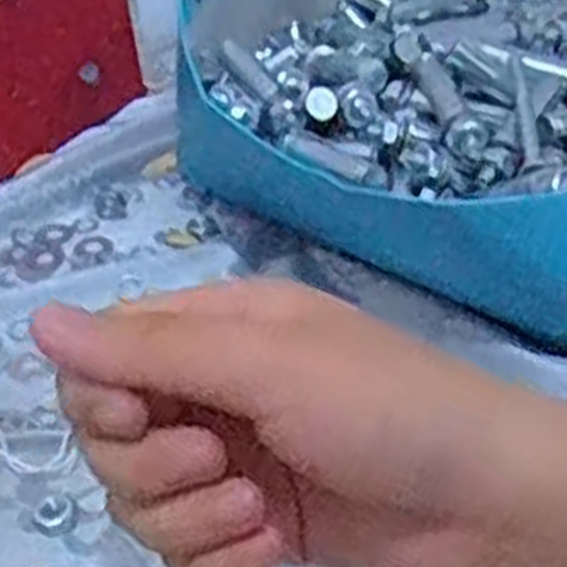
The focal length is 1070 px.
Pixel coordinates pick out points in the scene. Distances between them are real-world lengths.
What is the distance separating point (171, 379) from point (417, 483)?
0.056 meters

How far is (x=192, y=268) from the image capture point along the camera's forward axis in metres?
0.452

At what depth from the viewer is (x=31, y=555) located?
0.337 meters

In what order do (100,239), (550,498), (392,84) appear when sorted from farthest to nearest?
1. (100,239)
2. (392,84)
3. (550,498)

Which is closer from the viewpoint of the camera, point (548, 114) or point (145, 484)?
point (145, 484)

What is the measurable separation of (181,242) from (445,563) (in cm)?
25.8

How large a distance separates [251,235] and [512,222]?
145 mm

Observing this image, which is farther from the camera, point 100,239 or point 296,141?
point 100,239

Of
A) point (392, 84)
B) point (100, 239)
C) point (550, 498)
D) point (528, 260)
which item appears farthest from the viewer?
point (100, 239)

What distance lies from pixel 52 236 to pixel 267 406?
28.7 centimetres

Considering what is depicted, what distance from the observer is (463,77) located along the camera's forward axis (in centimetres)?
39.7

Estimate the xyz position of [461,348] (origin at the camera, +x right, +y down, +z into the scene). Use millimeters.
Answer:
(67, 24, 398)

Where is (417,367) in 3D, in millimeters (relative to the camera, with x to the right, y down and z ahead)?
(28, 18, 224)

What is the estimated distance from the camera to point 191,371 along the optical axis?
0.223m

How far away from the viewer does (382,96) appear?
16.01 inches

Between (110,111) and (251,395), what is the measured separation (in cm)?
37.4

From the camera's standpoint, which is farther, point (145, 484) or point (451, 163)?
point (451, 163)

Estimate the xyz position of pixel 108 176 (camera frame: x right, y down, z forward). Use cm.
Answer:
(-8.0, -4.9, 51.3)

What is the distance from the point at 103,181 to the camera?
0.511 m

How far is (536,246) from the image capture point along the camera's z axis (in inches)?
14.08

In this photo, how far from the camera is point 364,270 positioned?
0.442 metres

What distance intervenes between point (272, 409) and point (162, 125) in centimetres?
33.0

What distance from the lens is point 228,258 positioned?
0.452m
